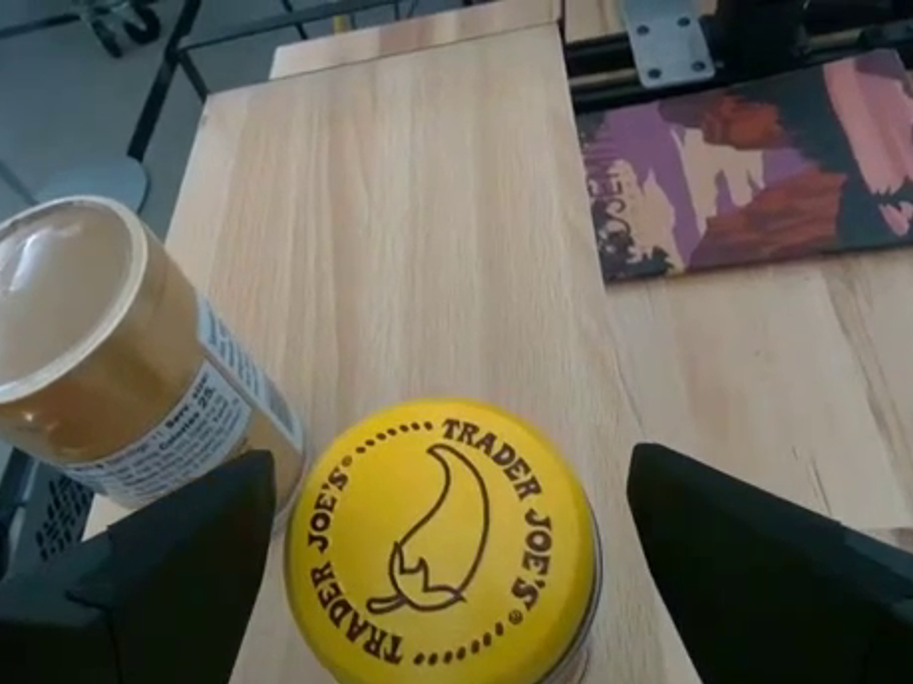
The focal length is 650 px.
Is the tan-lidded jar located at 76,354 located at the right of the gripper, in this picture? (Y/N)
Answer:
N.
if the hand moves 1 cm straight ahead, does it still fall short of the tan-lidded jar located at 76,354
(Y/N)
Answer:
Y.
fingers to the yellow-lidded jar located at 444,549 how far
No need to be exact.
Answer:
0.02 m.
